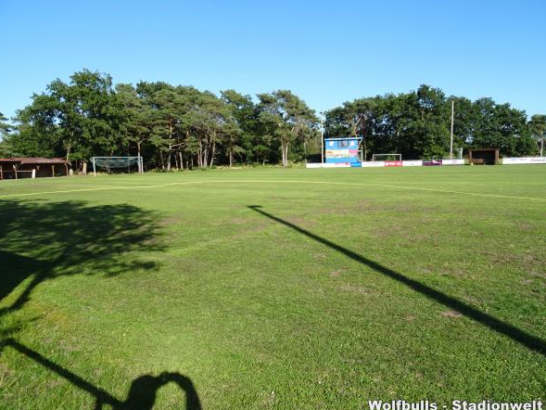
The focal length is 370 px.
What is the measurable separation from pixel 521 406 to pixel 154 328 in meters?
3.04

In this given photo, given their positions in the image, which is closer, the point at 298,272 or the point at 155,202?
the point at 298,272

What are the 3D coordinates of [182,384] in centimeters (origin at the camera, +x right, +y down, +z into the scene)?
(-68, 134, 279)

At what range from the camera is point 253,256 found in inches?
251

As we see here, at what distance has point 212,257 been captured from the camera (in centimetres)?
639

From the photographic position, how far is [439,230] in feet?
26.1

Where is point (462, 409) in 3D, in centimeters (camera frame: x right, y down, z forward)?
(124, 134, 246)

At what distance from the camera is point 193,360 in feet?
10.1

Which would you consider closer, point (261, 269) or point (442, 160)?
point (261, 269)

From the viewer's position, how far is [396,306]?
13.3ft

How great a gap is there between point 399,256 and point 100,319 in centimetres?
443

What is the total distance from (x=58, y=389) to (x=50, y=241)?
5.93m

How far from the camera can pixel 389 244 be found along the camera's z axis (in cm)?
693

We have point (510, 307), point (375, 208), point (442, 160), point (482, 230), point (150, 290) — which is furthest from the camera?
point (442, 160)

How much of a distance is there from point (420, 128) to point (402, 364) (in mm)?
84367

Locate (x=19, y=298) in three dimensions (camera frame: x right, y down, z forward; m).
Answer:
(-3.07, 1.13, 4.54)

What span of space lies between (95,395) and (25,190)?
82.8 ft

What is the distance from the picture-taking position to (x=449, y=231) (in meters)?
7.82

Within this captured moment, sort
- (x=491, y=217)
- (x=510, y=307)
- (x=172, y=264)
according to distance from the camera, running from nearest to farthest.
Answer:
(x=510, y=307) → (x=172, y=264) → (x=491, y=217)

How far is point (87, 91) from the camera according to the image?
202 ft

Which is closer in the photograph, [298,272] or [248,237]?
[298,272]

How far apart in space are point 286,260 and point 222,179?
83.9ft

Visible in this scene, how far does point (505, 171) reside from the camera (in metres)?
34.4
